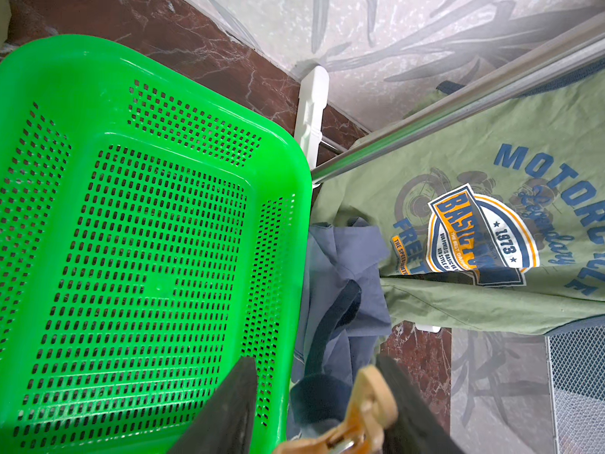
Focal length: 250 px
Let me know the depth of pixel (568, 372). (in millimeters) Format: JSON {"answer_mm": 424}
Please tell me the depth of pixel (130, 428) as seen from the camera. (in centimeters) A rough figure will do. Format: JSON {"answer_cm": 27}
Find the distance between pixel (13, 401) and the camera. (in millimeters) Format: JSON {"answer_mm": 232}
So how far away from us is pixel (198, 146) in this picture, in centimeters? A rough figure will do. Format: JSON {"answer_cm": 32}
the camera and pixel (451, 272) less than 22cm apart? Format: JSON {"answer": false}
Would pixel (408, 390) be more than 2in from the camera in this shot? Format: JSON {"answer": true}
